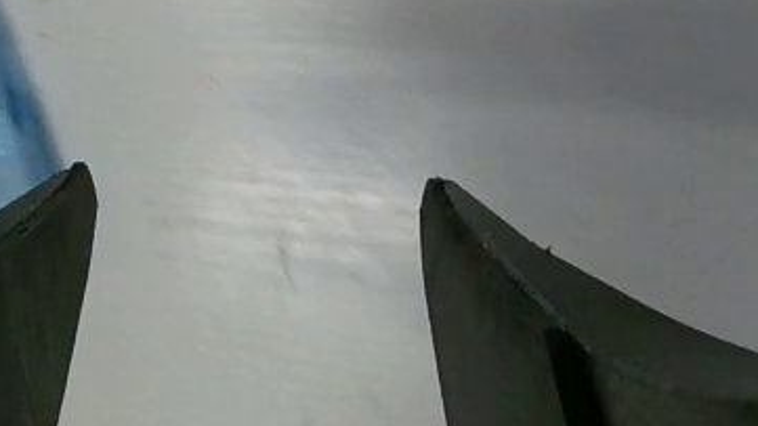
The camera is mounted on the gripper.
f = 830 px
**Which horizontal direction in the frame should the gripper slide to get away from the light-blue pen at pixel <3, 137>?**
Right.

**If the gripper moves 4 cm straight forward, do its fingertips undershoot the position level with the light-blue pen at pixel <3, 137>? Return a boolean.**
True

